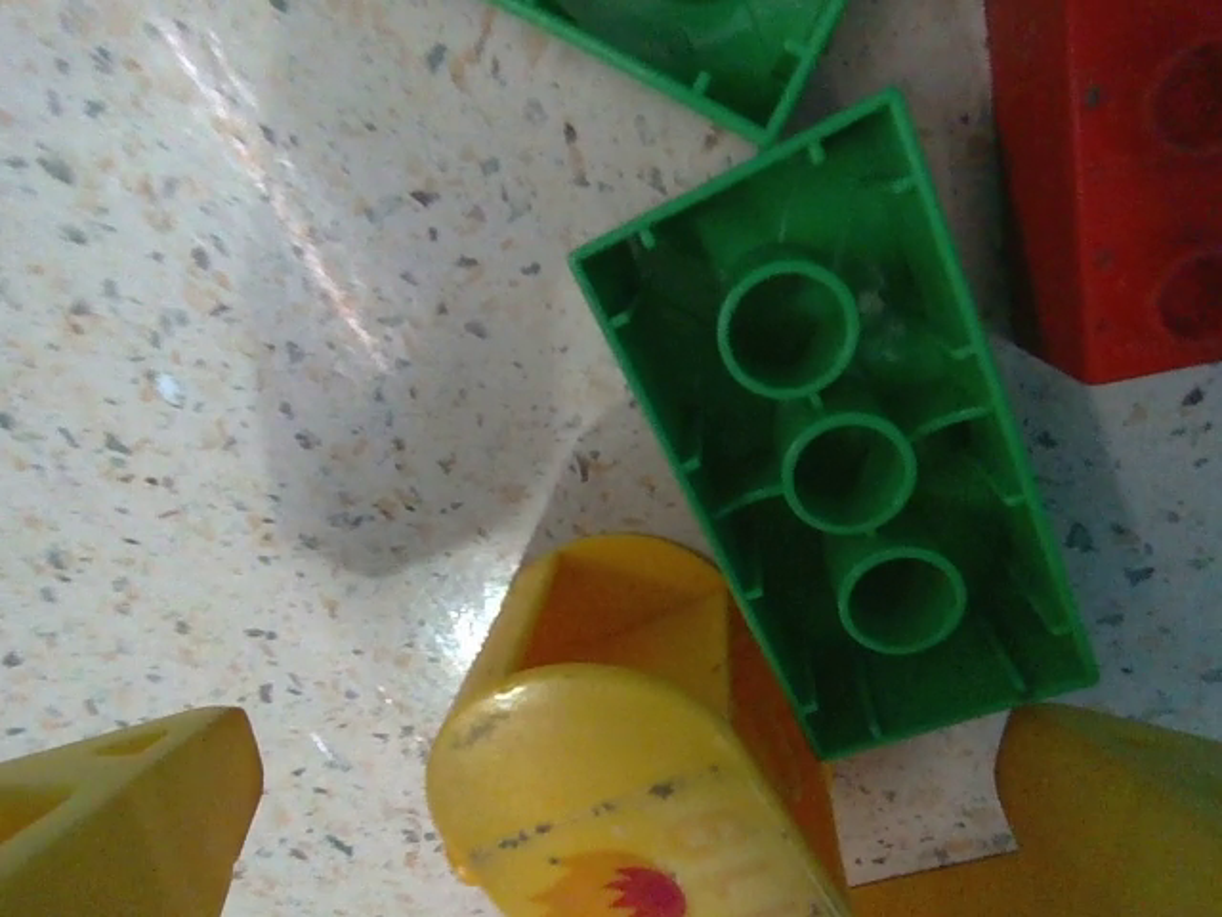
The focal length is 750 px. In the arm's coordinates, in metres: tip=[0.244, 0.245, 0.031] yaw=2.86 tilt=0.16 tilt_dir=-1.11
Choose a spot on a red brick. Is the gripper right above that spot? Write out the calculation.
Red brick: pixel (1117, 184)
Spot straight below the gripper: (624, 743)
Gap right in the image ≈ 0.044 m
Gap up in the image ≈ 0.065 m
Image right, in the arm's axes = (cos(yaw), sin(yaw)) = (cos(2.86), sin(2.86)) = (-0.961, 0.278)
Image up, in the arm's axes = (-sin(yaw), cos(yaw)) = (-0.278, -0.961)
Move = gap right × image right + gap up × image up = 0.044 × (-0.961, 0.278) + 0.065 × (-0.278, -0.961) = (-0.060, -0.050) m
Target = tip + move = (0.244, 0.245) + (-0.060, -0.050) = (0.184, 0.195) m
Length of the move = √((-0.060)² + (-0.050)²) = 0.078 m
Lined up (within 0.02 m)? 0.078 ≥ 0.02, so no
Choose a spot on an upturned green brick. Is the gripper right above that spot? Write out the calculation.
Upturned green brick: pixel (842, 421)
Spot straight below the gripper: (624, 743)
Gap right in the image ≈ 0.022 m
Gap up in the image ≈ 0.044 m
Image right, in the arm's axes = (cos(yaw), sin(yaw)) = (cos(2.86), sin(2.86)) = (-0.961, 0.278)
Image up, in the arm's axes = (-sin(yaw), cos(yaw)) = (-0.278, -0.961)
Move = gap right × image right + gap up × image up = 0.022 × (-0.961, 0.278) + 0.044 × (-0.278, -0.961) = (-0.033, -0.036) m
Target = tip + move = (0.244, 0.245) + (-0.033, -0.036) = (0.211, 0.209) m
Length of the move = √((-0.033)² + (-0.036)²) = 0.049 m
Lined up (within 0.02 m)? 0.049 ≥ 0.02, so no
